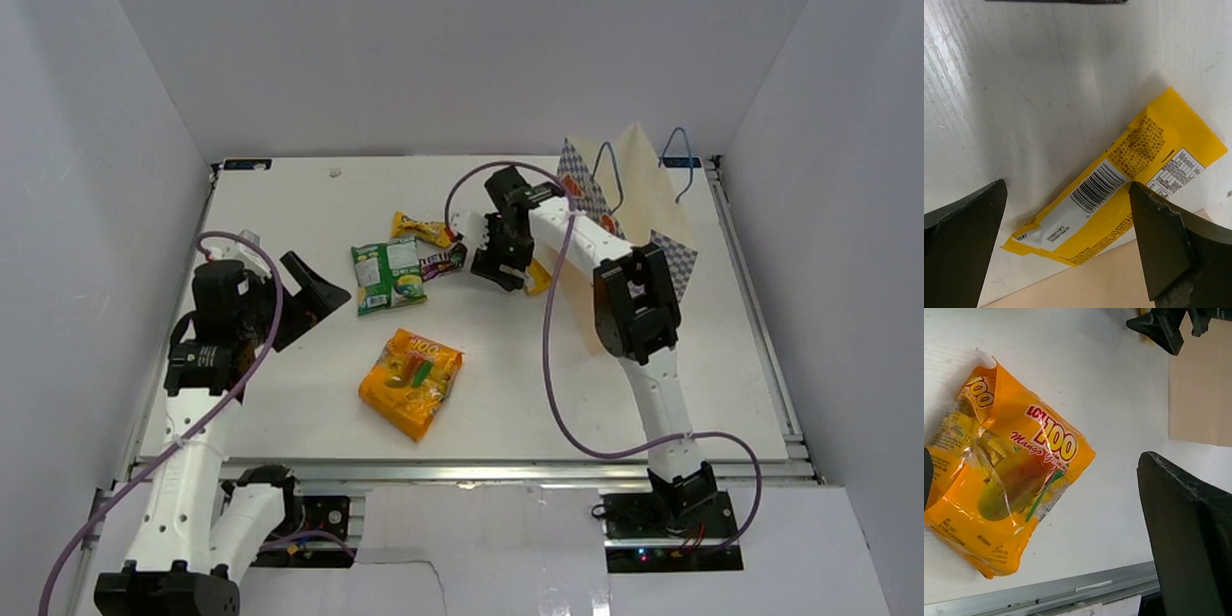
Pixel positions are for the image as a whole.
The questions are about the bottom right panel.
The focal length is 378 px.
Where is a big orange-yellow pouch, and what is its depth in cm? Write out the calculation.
Pixel: (1007, 469)
Edge pixels: (945, 542), (1042, 401)
Apparent size = sqrt((1042 - 945)^2 + (542 - 401)^2) = 171 px
Real size: about 14.2 cm
Distance = focal length * real size / apparent size = 378 * 14.2 / 171 = 31.4 cm
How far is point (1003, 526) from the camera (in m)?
0.315
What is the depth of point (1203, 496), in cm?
9.4
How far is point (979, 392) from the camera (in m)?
0.330
